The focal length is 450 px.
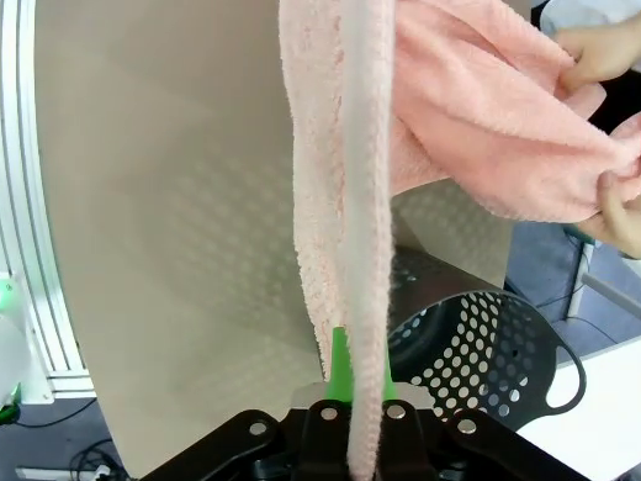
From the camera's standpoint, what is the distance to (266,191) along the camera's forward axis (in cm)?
50.0

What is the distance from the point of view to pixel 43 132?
417 mm

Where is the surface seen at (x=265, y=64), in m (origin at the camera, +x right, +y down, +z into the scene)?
(-0.060, -0.188, 0.451)

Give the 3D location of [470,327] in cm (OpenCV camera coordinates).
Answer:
(19.7, 11.5, 55.9)

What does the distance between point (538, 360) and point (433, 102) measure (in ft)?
0.975

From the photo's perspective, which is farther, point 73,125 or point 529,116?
point 73,125

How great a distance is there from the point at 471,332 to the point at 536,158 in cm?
26.2

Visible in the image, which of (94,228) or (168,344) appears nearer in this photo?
(94,228)

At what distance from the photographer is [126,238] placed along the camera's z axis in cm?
47.9

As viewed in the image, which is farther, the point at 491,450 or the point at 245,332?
the point at 245,332

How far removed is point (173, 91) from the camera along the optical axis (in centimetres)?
43.9

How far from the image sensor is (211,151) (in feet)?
1.541

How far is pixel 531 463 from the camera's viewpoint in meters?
0.080

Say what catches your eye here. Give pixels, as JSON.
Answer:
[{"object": "towel", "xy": [342, 185]}]

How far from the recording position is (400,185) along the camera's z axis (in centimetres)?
51.7

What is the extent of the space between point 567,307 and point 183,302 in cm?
192.7

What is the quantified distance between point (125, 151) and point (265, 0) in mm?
221

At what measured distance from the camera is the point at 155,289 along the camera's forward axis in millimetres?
508
